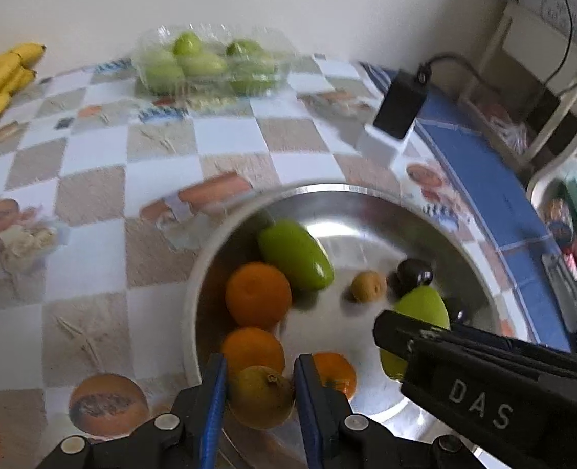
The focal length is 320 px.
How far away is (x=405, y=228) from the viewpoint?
254 millimetres

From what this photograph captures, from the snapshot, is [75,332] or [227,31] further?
[227,31]

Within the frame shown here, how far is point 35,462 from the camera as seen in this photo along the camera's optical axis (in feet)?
0.344

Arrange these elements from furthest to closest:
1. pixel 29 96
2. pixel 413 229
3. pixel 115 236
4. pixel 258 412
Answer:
pixel 29 96
pixel 413 229
pixel 115 236
pixel 258 412

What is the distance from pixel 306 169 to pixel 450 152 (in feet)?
0.800

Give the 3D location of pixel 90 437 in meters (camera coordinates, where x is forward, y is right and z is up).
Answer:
(0.129, -0.115, -0.116)

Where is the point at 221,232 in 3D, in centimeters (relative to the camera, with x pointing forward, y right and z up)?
(19.4, -4.2, 0.2)

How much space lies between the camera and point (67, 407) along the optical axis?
13.5 cm

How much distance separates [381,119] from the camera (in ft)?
1.001

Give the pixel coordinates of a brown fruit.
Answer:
[261, 397]

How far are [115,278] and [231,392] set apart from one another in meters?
0.133

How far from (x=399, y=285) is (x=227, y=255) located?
5.48 inches

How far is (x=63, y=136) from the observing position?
0.845 ft

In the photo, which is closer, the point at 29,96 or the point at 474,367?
the point at 474,367

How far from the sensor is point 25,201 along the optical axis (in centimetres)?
20.7

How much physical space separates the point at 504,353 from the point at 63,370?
228 millimetres

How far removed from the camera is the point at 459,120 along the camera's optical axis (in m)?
0.483

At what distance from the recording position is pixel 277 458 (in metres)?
0.142
